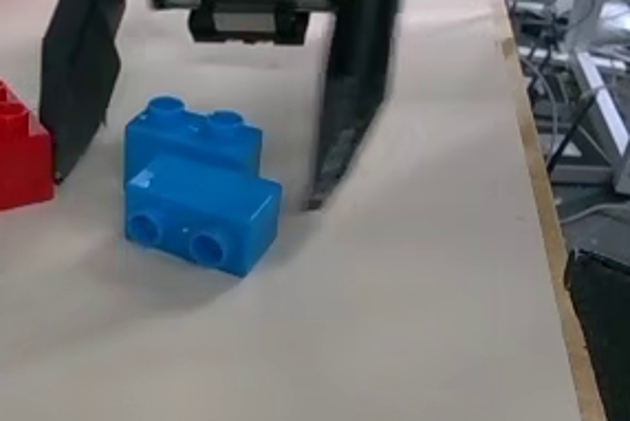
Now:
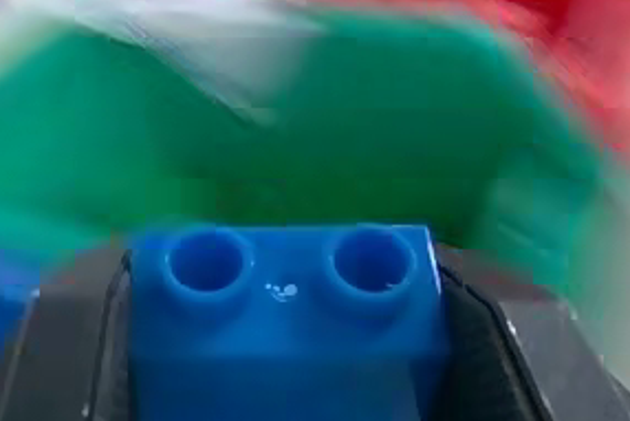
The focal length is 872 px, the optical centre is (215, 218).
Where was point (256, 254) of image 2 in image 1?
moved
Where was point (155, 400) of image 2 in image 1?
on the gripper
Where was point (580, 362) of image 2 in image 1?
on the gripper
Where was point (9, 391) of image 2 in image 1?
on the gripper
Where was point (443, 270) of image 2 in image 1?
on the gripper
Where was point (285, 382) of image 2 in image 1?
on the gripper
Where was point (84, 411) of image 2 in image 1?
on the gripper
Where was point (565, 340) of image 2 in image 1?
on the gripper
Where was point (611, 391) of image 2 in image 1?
on the gripper
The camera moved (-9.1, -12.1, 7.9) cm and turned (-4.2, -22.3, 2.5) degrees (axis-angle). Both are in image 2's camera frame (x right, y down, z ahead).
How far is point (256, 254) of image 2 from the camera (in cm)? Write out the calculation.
Match in image 1: it moved, so can't triangulate
Depth ≈ 9.1 cm
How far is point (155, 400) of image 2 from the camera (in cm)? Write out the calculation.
Match in image 1: it moves with the camera, so can't triangulate
Depth ≈ 9.1 cm
